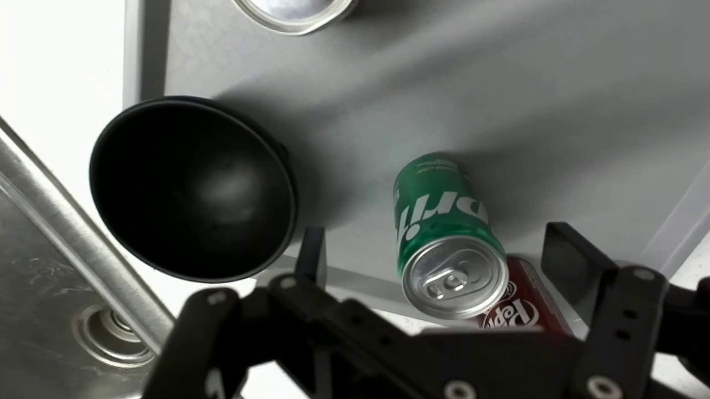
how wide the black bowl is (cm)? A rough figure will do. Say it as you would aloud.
twelve centimetres
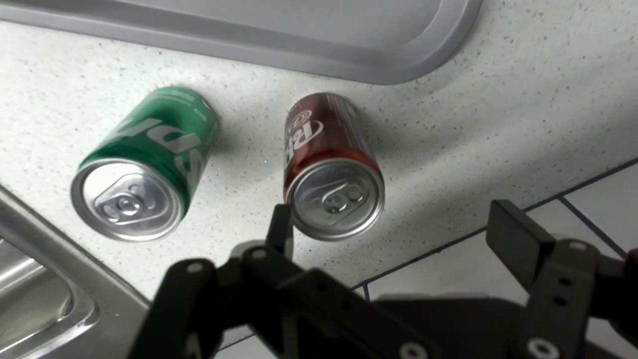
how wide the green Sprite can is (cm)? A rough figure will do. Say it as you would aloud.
six centimetres
